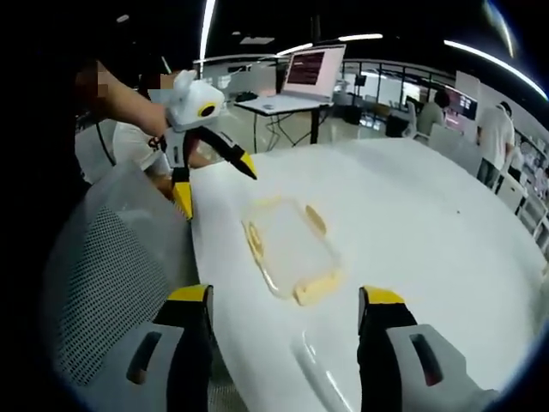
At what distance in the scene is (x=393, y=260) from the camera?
9.42 inches

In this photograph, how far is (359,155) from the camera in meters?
0.556

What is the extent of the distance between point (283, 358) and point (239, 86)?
5.286m

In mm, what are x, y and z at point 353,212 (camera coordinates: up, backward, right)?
(-7, -329, 137)

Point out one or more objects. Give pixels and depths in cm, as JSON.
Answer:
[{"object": "open laptop", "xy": [307, 75], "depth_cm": 58.5}]

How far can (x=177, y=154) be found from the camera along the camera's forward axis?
0.215m

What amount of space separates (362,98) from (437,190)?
4808 millimetres

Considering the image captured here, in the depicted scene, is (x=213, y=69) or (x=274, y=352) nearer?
(x=274, y=352)

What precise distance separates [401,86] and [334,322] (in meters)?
5.688

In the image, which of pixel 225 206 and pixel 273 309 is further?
pixel 225 206

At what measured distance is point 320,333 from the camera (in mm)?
167

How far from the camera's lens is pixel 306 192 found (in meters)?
0.379

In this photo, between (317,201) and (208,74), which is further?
(208,74)

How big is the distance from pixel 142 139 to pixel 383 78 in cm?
555.3

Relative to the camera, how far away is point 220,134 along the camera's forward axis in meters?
0.267

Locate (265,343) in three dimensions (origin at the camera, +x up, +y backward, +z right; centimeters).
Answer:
(-14.9, -16.0, -1.8)

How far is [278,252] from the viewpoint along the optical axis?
10.23 inches

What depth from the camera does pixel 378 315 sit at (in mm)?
66
